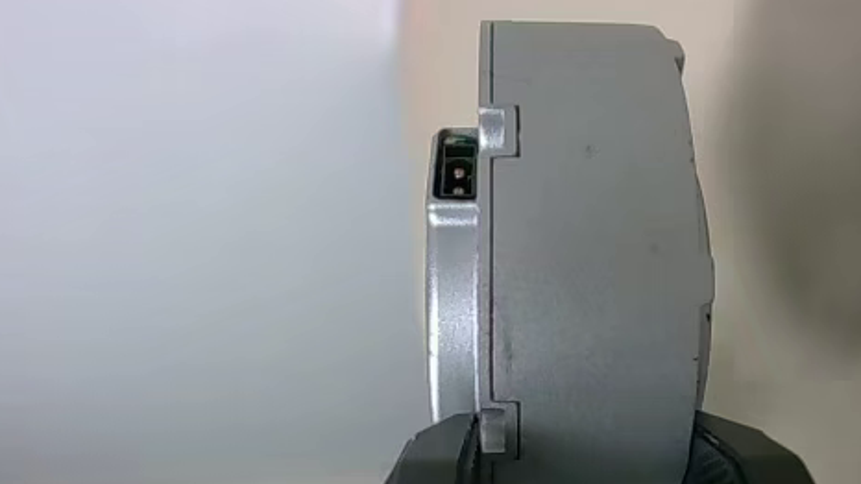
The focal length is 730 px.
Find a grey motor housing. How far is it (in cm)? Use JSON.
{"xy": [573, 272], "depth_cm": 8.6}
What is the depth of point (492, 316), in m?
0.086
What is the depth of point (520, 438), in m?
0.087
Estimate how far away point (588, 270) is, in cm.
8.6
